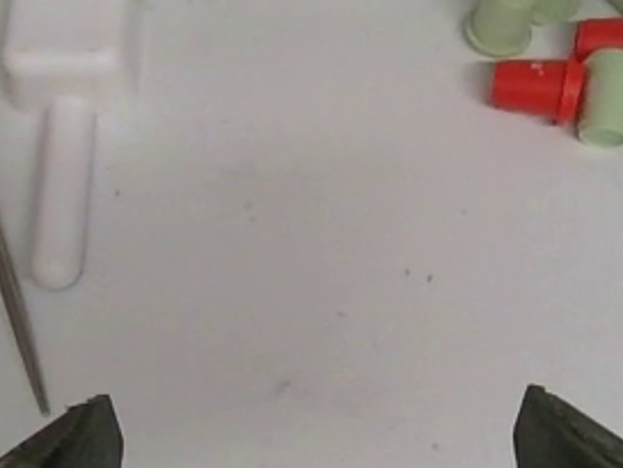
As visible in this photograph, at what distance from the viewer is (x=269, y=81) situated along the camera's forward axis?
0.491 metres

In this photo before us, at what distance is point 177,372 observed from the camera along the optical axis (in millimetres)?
417

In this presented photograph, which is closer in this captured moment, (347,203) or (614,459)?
(614,459)

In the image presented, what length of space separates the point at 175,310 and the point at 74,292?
1.99 inches

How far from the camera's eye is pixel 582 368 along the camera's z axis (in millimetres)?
428

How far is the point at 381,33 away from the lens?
0.509m

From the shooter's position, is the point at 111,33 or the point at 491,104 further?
the point at 491,104

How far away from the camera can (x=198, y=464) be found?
1.307 feet

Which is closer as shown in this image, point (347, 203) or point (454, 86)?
point (347, 203)

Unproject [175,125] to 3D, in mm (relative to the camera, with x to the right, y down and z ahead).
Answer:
(-73, -58, 475)

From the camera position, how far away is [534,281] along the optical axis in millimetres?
446

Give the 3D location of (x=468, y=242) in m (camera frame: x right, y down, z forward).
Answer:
(0.078, 0.004, 0.454)

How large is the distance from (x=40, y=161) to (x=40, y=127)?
0.024 meters

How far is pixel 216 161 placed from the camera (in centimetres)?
46.7

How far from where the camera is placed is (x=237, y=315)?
1.412 feet

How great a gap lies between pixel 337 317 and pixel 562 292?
111 millimetres

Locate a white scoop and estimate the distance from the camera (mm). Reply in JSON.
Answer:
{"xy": [62, 106], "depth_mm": 461}
